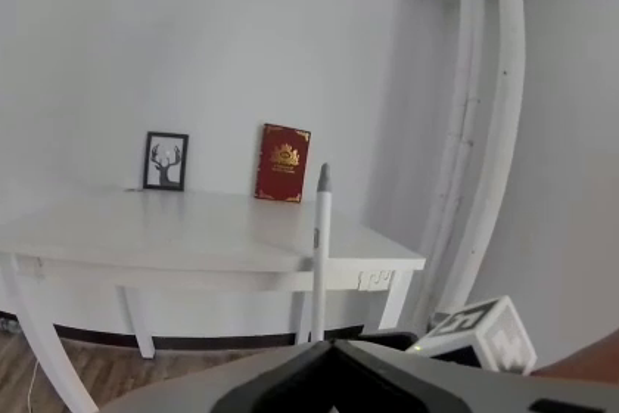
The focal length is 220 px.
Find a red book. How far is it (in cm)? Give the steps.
Location: (282, 164)
Opposite edges: (258, 160), (305, 167)
Span in pixels = sqrt((305 - 258)^2 + (167 - 160)^2) = 48 px
Physical span ≈ 17.3 cm
Depth = focal length * physical span / span in pixels = 220 * 17.3 / 48 = 79.3 cm
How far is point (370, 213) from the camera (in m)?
1.017
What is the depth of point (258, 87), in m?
0.709
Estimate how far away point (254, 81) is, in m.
0.698
